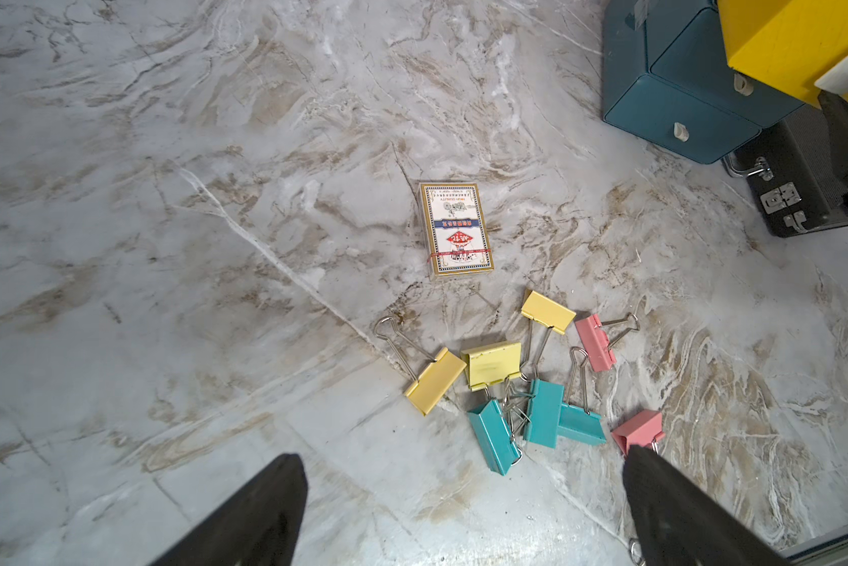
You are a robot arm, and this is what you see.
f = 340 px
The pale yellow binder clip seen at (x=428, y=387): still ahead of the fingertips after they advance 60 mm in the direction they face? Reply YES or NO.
YES
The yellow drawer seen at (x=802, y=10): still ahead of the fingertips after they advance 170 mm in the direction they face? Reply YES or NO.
YES
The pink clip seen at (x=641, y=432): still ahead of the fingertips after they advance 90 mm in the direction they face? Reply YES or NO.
YES
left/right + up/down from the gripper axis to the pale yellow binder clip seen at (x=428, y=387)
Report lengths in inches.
left by 1.2 in, then down by 4.6 in
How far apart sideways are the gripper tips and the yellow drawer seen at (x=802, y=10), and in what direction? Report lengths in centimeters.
right by 24.9 cm
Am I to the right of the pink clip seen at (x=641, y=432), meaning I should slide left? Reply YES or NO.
NO
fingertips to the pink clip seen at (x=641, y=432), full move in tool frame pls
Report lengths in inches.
right by 6.6 in, then down by 7.2 in, then forward by 6.4 in
